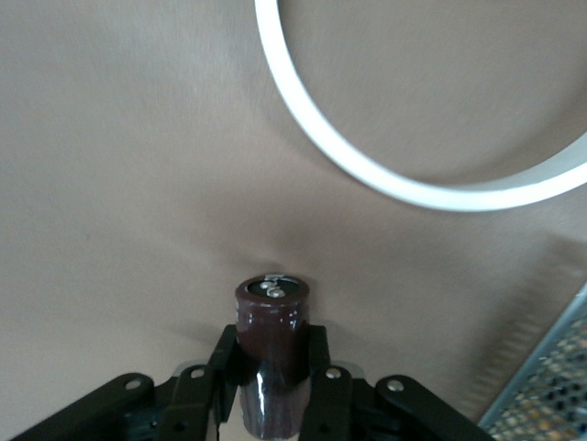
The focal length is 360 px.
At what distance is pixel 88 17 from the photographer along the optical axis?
0.144 m

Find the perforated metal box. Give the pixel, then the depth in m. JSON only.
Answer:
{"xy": [550, 394], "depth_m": 0.151}

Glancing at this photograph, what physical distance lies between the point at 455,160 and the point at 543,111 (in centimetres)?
4.0

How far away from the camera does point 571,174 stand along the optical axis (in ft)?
0.421

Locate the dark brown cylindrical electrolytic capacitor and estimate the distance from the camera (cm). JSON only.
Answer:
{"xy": [272, 354], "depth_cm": 13.8}

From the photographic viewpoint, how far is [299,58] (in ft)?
0.476

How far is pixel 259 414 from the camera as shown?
144 mm

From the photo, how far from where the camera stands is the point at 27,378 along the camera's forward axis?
0.586 feet

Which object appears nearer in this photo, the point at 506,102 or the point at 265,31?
the point at 265,31

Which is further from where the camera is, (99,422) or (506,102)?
(506,102)

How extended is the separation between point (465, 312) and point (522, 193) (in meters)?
0.063

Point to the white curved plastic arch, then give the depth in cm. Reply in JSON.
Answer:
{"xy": [385, 179], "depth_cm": 13.1}

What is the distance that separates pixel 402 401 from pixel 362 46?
0.427ft

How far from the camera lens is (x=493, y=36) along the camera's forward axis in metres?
0.142

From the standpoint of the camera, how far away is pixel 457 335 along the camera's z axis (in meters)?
0.168

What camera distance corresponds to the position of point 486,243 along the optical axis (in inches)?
6.24

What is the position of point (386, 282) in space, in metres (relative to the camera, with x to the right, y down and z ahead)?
(0.041, 0.027, 0.163)

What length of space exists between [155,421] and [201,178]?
0.307 feet

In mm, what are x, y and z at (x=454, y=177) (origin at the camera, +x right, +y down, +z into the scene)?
(68, -20, 153)
